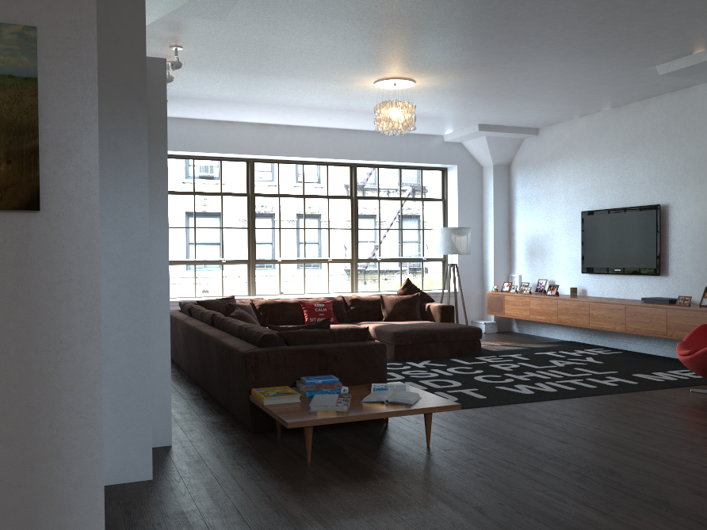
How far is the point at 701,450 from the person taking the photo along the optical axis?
13.6ft

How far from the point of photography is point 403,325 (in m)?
8.31

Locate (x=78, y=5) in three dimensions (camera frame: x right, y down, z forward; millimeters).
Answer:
(-928, -879, 2397)

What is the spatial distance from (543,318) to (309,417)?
603 centimetres

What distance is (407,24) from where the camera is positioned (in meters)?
5.53

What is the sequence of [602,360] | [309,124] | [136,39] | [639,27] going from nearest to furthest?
[136,39] → [639,27] → [602,360] → [309,124]

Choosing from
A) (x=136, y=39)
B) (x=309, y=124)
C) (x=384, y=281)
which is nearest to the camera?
(x=136, y=39)

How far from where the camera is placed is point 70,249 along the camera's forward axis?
2.39 metres

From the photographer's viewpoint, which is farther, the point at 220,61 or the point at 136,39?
the point at 220,61

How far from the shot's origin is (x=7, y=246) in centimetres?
232

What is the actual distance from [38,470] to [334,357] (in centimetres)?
268

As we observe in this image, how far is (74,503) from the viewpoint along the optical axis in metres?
2.40

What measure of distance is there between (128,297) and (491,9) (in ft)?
11.0

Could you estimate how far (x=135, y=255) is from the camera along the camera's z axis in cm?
370

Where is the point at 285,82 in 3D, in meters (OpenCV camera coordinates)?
(-0.70, -1.90, 7.35)

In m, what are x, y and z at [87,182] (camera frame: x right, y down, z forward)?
(-0.91, -0.28, 2.41)

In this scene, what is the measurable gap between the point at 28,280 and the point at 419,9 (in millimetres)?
3780

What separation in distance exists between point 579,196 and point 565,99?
1584 mm

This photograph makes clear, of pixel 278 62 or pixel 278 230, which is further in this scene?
pixel 278 230

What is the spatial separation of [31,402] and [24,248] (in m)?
0.51

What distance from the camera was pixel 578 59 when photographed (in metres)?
6.51

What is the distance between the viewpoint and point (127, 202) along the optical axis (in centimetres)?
368

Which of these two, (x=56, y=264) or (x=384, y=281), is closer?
(x=56, y=264)
